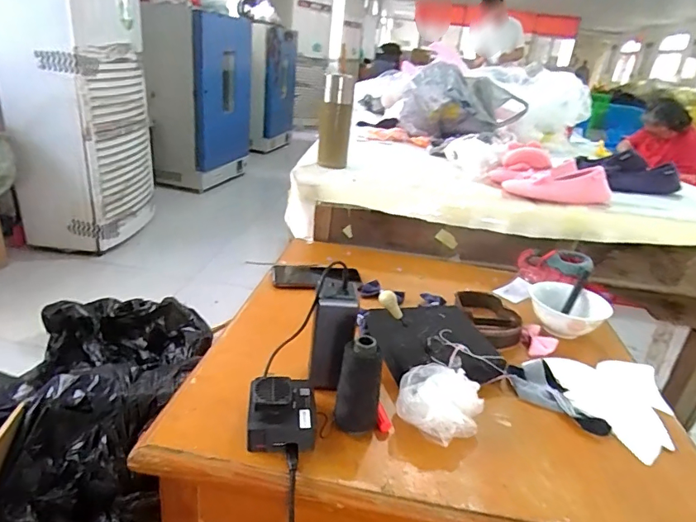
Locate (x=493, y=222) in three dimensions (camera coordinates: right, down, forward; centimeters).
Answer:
(30.3, -8.0, 96.7)

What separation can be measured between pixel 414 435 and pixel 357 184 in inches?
22.91

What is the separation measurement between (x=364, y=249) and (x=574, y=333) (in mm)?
466

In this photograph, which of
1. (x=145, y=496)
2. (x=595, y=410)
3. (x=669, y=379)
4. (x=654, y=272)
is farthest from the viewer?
(x=669, y=379)

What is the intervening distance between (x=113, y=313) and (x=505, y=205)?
1225 mm

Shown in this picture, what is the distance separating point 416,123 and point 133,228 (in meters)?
1.48

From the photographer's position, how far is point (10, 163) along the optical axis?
68.33 inches

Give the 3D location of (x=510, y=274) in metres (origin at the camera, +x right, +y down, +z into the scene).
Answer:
(0.338, 0.028, 0.963)

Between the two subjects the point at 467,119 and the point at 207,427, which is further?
the point at 467,119

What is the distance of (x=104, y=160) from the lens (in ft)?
6.65

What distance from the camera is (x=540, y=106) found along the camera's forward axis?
161.0cm

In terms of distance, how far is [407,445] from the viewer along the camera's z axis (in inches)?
19.98

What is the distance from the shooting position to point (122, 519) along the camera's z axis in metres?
0.84

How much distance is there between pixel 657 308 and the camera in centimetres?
106.1

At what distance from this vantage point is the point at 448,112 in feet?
4.63

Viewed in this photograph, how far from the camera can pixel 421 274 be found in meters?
0.93

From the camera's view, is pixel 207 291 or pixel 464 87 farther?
pixel 207 291

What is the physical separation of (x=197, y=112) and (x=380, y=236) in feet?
6.80

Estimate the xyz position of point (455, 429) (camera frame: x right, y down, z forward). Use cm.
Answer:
(11.8, 18.6, 50.8)

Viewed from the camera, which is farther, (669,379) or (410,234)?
(669,379)

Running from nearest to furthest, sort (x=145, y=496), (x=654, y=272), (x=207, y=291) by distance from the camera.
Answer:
(x=145, y=496)
(x=654, y=272)
(x=207, y=291)

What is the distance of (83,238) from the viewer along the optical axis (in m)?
2.06

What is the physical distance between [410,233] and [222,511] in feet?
2.26
